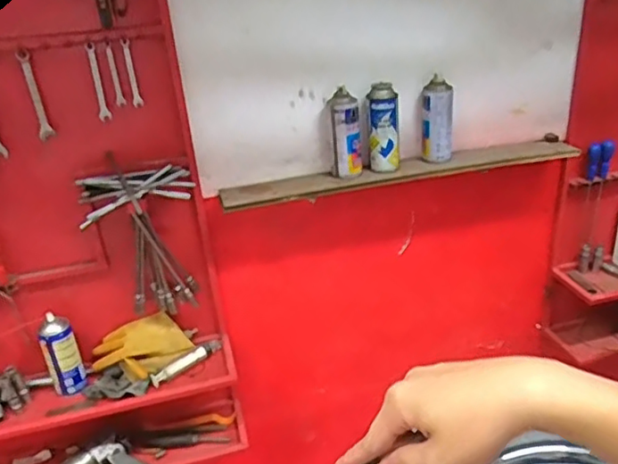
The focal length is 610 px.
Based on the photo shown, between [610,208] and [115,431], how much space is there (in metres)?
1.30

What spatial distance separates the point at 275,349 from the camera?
154.7 centimetres

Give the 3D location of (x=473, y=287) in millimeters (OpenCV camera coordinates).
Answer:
(422, 143, 1549)

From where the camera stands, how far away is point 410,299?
1.53 meters

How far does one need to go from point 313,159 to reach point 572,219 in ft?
2.32

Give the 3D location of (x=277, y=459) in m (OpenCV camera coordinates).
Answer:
(-0.083, 0.613, 1.645)

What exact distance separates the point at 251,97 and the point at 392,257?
0.51 metres

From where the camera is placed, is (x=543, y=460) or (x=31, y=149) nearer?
(x=543, y=460)

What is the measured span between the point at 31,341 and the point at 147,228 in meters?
0.38

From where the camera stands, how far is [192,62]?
3.775 ft

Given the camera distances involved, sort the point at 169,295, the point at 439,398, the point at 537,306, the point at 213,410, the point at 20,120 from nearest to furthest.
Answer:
the point at 439,398, the point at 20,120, the point at 169,295, the point at 213,410, the point at 537,306

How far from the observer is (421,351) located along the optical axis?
1613 millimetres

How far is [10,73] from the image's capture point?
1.07 m

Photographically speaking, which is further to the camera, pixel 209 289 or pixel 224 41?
pixel 209 289

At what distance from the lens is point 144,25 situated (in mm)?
1093

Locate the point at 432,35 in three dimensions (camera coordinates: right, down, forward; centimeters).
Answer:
(25.0, -39.6, 122.7)

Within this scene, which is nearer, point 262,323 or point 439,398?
point 439,398

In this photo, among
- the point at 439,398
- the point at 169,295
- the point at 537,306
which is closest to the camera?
the point at 439,398

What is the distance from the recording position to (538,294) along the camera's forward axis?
5.285 feet

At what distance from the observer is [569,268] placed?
1570 millimetres

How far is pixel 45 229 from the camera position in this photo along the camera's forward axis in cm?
119.8

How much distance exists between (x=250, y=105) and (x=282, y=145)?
107 millimetres

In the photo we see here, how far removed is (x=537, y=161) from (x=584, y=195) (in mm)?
235
